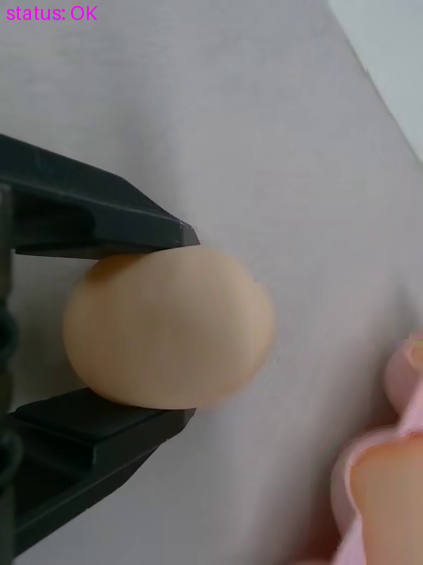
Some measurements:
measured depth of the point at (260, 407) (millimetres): 114
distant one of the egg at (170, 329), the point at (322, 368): point at (322, 368)
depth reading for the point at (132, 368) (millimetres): 67
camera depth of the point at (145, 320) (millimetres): 66
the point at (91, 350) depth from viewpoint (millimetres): 68
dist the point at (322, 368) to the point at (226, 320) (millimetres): 74
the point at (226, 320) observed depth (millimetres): 67
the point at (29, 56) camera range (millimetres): 91
